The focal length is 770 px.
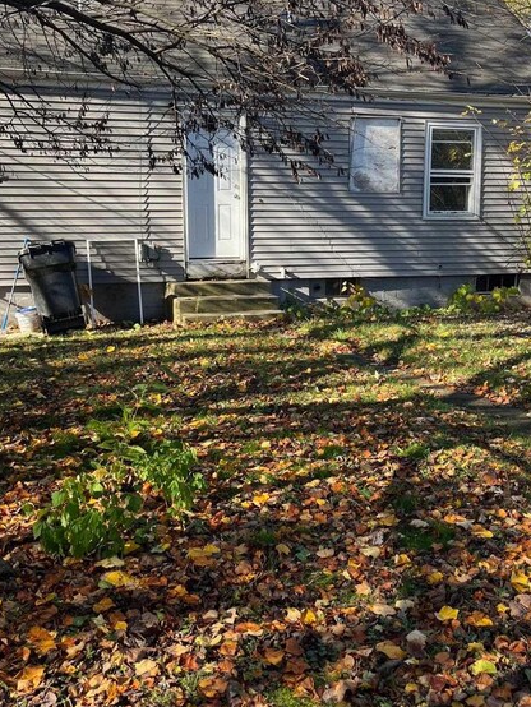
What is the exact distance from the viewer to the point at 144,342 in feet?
33.7

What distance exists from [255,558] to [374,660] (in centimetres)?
105

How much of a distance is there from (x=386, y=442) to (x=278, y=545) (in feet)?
6.13

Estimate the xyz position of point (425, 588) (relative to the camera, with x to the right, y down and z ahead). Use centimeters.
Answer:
(81, 119, 391)

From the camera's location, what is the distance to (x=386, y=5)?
672 cm

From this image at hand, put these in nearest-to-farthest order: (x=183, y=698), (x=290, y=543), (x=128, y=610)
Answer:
(x=183, y=698) < (x=128, y=610) < (x=290, y=543)

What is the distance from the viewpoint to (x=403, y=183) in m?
12.9

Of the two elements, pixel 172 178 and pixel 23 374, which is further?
pixel 172 178

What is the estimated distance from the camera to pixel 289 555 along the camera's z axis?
4300mm

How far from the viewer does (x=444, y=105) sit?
12.9 m

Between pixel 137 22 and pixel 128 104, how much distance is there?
255 inches

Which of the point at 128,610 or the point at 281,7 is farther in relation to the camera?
the point at 281,7

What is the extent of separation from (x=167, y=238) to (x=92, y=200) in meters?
1.25

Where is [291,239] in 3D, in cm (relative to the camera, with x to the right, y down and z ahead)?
(43, -187, 1254)

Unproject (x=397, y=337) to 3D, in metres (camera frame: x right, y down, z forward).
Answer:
(1.75, -0.21, 10.19)

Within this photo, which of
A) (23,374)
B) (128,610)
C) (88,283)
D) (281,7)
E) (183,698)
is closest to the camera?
(183,698)

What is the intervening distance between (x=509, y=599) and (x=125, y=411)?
292 cm

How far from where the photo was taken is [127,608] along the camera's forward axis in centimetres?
380

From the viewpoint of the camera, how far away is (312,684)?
10.6 ft

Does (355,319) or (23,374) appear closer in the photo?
(23,374)

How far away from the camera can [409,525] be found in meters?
4.60

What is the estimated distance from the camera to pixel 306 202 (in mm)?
12511

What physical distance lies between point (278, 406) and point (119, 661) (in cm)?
381
